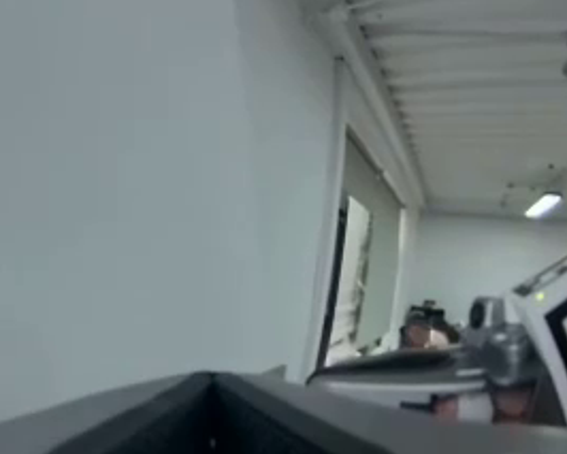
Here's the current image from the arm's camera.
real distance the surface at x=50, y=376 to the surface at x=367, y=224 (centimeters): 330
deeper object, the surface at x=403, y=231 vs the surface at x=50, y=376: surface at x=403, y=231
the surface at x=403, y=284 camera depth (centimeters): 509
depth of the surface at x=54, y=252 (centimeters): 50
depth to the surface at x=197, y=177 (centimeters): 84
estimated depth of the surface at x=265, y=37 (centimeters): 112
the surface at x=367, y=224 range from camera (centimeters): 349
